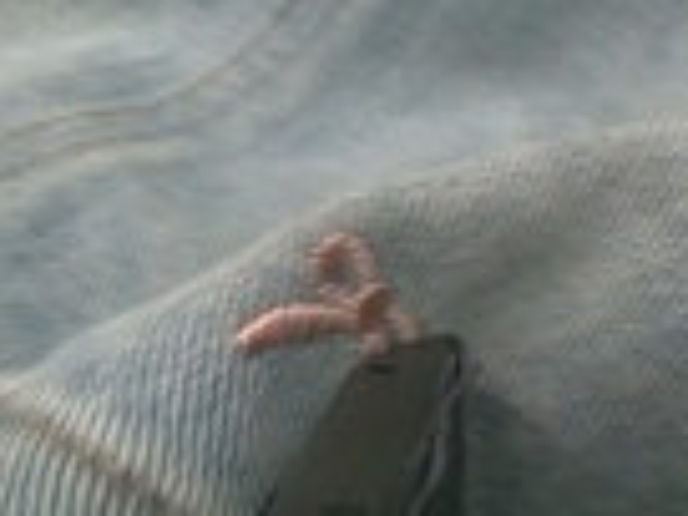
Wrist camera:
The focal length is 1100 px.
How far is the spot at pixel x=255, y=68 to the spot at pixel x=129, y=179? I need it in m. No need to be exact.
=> Approximately 0.03 meters.
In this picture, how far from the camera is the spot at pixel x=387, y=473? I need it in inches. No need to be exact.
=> 3 inches.
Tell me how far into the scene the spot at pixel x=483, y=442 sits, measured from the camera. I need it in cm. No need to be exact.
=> The camera is 11 centimeters from the spot at pixel x=483, y=442.
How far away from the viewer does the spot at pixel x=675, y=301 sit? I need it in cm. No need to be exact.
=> Approximately 10 centimeters.
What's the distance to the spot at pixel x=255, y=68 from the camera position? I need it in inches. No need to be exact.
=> Estimated at 7 inches.
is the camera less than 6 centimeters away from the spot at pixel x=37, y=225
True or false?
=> False.
